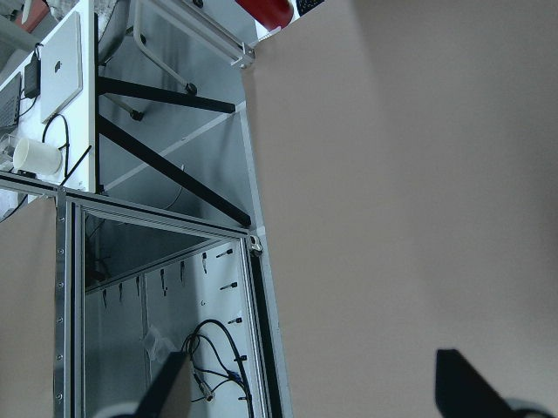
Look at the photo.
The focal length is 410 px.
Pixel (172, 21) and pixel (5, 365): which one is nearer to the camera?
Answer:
Pixel (172, 21)
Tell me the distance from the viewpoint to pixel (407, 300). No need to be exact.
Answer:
About 472 mm
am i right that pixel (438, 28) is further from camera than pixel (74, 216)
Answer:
No
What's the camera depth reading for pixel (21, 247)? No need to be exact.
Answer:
About 1042 mm
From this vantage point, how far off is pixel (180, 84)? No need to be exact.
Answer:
About 1985 mm
